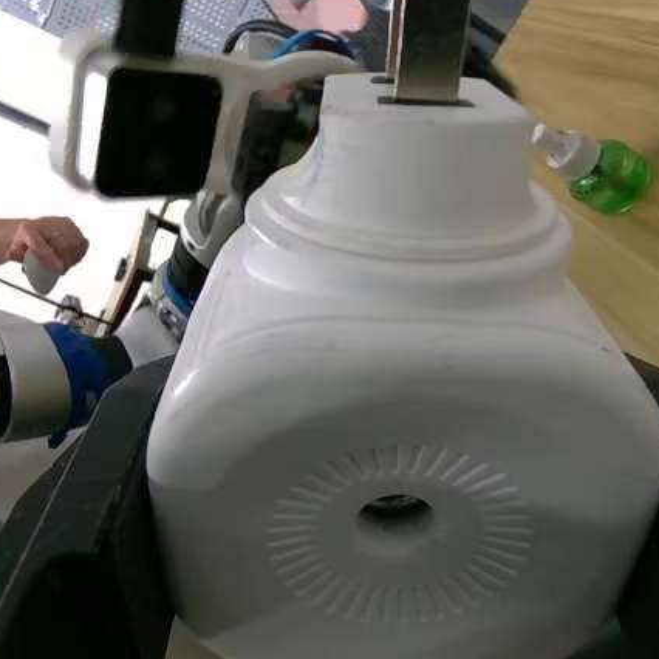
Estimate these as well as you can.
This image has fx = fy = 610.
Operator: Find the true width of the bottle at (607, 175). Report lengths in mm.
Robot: 40
